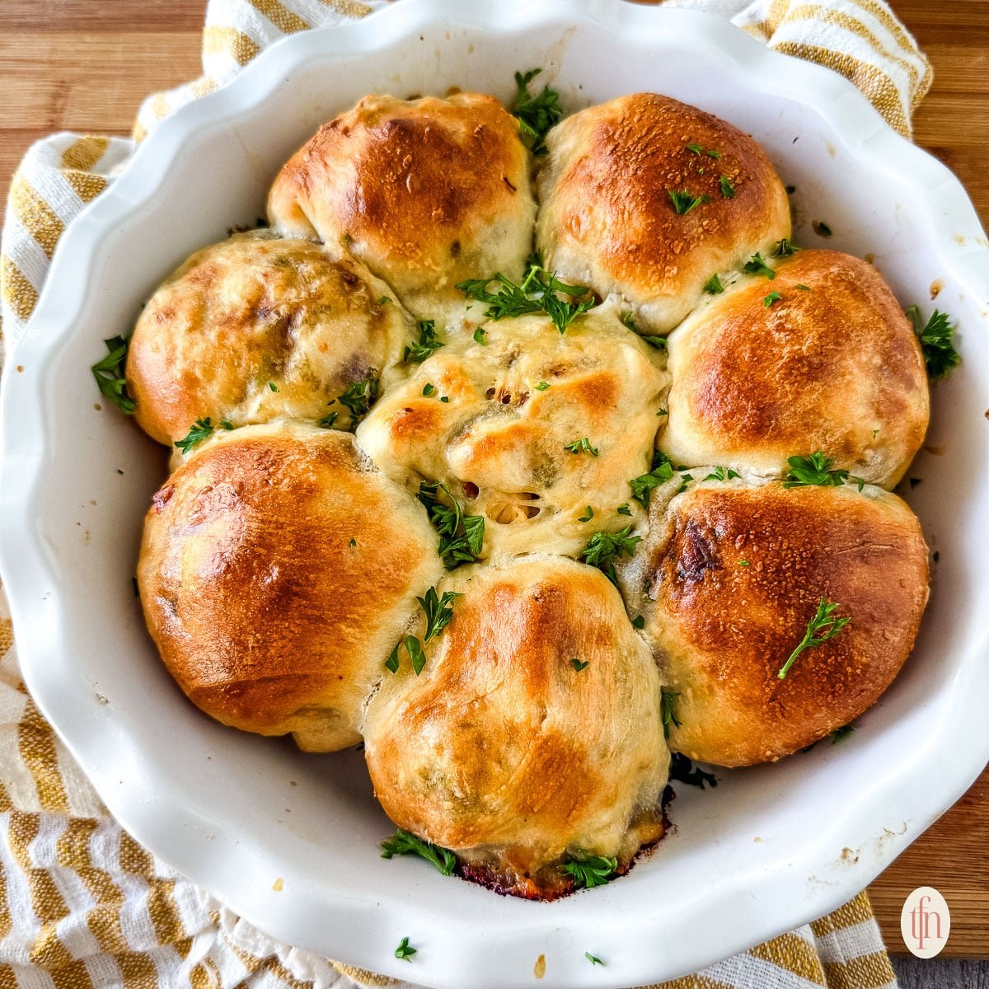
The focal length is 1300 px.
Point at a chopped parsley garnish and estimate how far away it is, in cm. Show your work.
Location: (531, 296)
Endpoints: (456, 287), (597, 302)
Size in the image = √((597 - 456)² + (302 - 287)²) = 142 px
Real size ≈ 3.8 cm
Distance = focal length · real size / size in the image = 1300 · 3.8 / 142 = 34.8 cm
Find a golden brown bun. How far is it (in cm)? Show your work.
Location: (524, 726)
Endpoints: (500, 886), (550, 557)
Size in the image = √((550 - 500)² + (886 - 557)²) = 333 px
Real size ≈ 8.1 cm
Distance = focal length · real size / size in the image = 1300 · 8.1 / 333 = 31.6 cm
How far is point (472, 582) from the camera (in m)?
0.331
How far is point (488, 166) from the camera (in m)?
0.349
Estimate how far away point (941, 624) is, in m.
0.337
